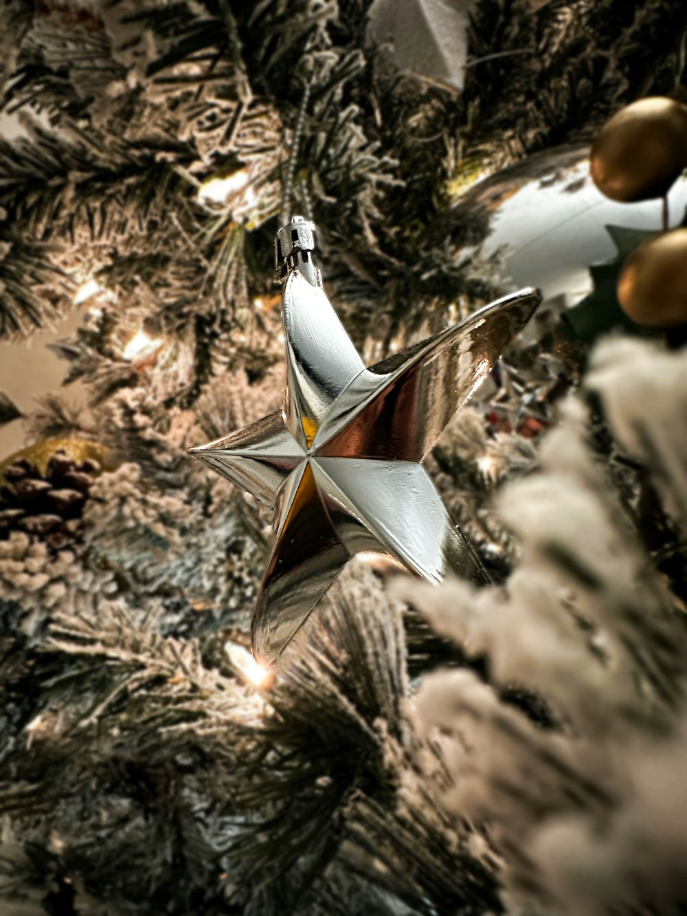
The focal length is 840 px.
Query: Teleop here, how wide is the silver star ornament near 354,448 so I can set the jaws? Give it in centimeters.
Result: 8.4 centimeters
Query: How far from the camera would you say the silver star ornament near 354,448 is? Give it in centimeters.
Result: 17.2 centimeters
Query: Checking: how far is the silver star ornament near 354,448 from the silver hanging cord near 296,227? Give it in centimeters.
Result: 5.8 centimeters
Query: Checking: how far is the silver hanging cord near 296,227 from my camera right now? Give it in centimeters.
Result: 19.5 centimeters
